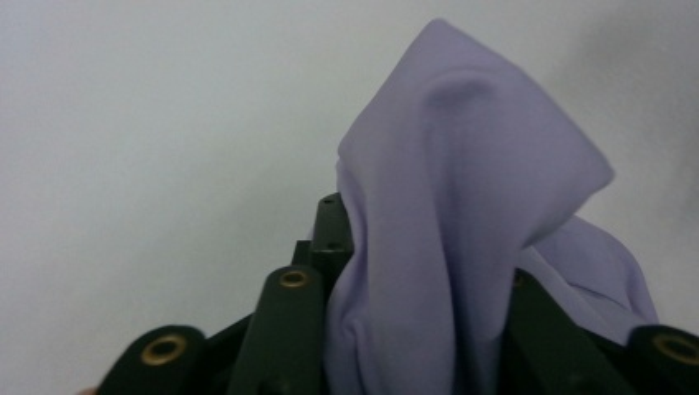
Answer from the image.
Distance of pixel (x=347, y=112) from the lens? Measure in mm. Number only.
177
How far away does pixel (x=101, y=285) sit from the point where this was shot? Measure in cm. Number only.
13.4
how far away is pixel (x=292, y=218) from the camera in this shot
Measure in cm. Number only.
14.9
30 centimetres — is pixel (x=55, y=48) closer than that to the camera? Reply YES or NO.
YES
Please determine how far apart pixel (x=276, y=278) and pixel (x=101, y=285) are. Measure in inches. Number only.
4.0
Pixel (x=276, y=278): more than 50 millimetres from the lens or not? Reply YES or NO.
YES
